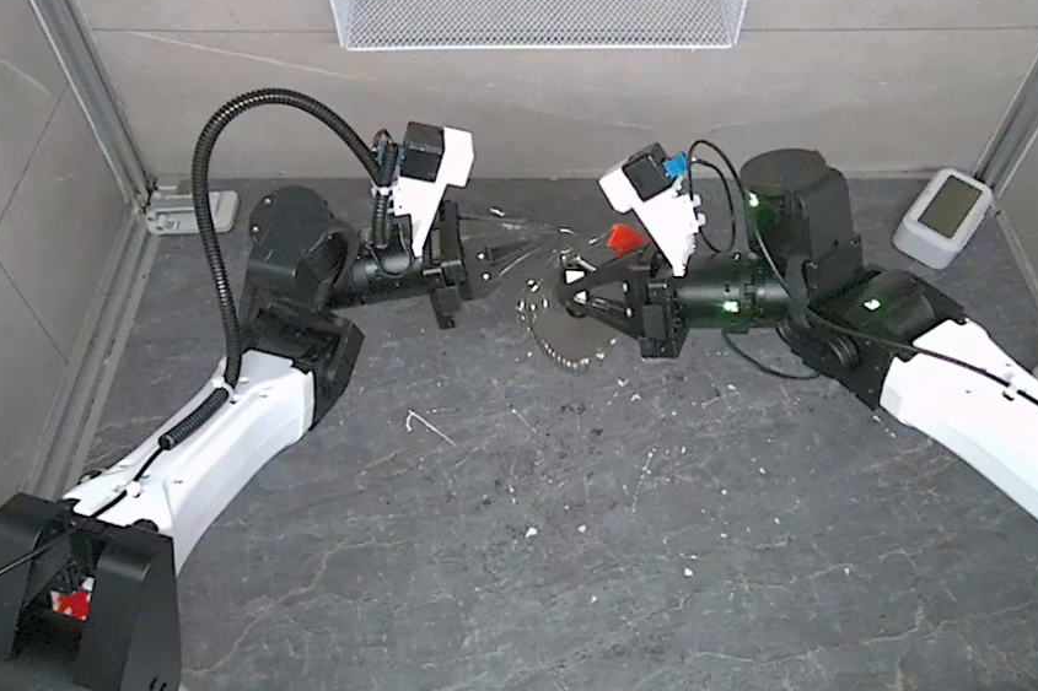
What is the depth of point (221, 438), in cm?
53.7
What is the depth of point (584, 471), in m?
0.958
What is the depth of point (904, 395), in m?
0.546
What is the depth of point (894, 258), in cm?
115.8
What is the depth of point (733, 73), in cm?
114.5
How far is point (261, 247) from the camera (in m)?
0.601
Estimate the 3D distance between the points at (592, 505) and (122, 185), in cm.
78.8
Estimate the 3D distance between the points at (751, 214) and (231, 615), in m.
0.628
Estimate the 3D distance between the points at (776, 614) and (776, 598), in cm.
1.4
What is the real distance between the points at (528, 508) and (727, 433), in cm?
23.6
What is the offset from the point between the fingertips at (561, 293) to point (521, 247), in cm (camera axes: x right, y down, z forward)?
-3.3, -3.7, -2.5
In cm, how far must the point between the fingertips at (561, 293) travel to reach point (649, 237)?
10.4
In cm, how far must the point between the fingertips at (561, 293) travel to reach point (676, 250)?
11.1
